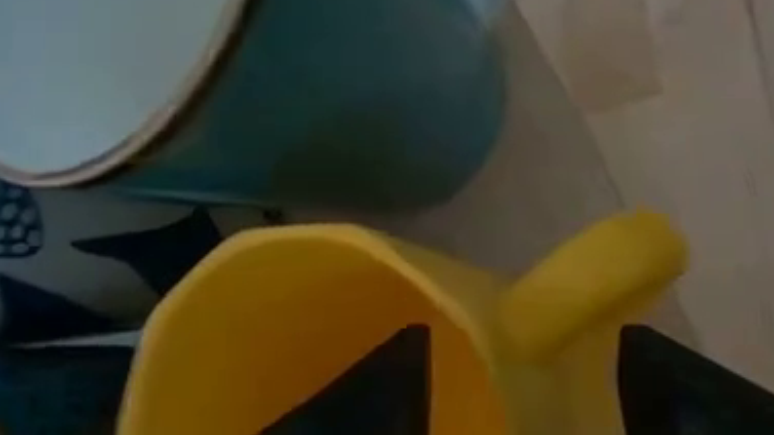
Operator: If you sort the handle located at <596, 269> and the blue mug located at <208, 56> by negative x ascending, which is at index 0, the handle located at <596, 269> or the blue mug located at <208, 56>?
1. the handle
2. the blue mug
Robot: 1. the handle
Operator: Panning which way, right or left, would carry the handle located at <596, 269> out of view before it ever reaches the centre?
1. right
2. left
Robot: 2. left
